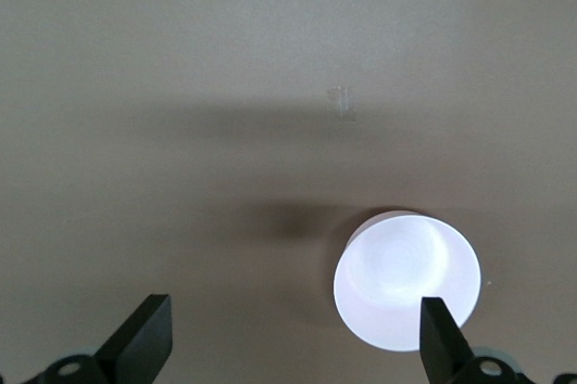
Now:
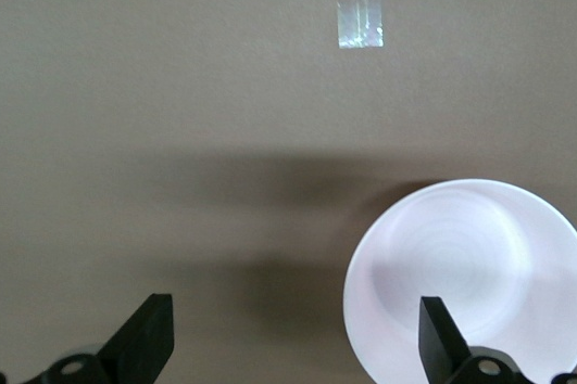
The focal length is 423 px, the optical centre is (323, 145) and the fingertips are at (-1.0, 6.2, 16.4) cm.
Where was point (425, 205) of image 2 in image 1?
[384, 224]
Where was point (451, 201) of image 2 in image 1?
[400, 220]
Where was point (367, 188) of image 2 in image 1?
[345, 212]
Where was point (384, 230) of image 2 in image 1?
[357, 238]
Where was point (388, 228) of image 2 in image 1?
[359, 237]
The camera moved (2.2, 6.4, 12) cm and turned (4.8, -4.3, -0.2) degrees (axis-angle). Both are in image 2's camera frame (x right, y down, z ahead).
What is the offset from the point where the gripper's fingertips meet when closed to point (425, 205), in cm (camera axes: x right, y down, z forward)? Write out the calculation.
In image 1: (384, 224)
Lens distortion: small
Corrected for the turn = (384, 224) rotated by (-4.8, 4.3, 0.2) degrees = (418, 263)
Disparity in y = 263 - 205 = 58 px
Pixels from centre = 263 - 145 = 118 px
Depth = (focal length * move down - pixels from centre * move ahead) / disparity = (423 * 6.4 - 118 * 12) / 58 = (2707.2 - 1416) / 58 = 1291.2 / 58 = 22.3 cm
Right of the camera = (x - centre x) * depth / focal length = (425 - 323) * 22.3 / 423 = 5.4 cm
Down from the camera = (y - centre y) * depth / focal length = (205 - 145) * 22.3 / 423 = 3.2 cm
From the fingertips = (right, down, depth) - fingertips = (5.4, 3.2, 22.3) - (-1.0, 6.2, 16.4) = (6.4, -3.0, 5.9) cm
Is that point where the fingertips would close? no
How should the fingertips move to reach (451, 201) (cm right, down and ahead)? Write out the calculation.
In image 1: (400, 220)
Lens distortion: small
Corrected for the turn = (400, 220) rotated by (-4.8, 4.3, 0.2) degrees = (435, 259)
Disparity in y = 259 - 201 = 58 px
Pixels from centre = 259 - 145 = 114 px
Depth = (focal length * move down - pixels from centre * move ahead) / disparity = (423 * 6.4 - 114 * 12) / 58 = (2707.2 - 1368) / 58 = 1339.2 / 58 = 23.1 cm
Right of the camera = (x - centre x) * depth / focal length = (451 - 323) * 23.1 / 423 = 7.0 cm
Down from the camera = (y - centre y) * depth / focal length = (201 - 145) * 23.1 / 423 = 3.1 cm
From the fingertips = (right, down, depth) - fingertips = (7.0, 3.1, 23.1) - (-1.0, 6.2, 16.4) = (8.0, -3.1, 6.7) cm
Is that point where the fingertips would close? no
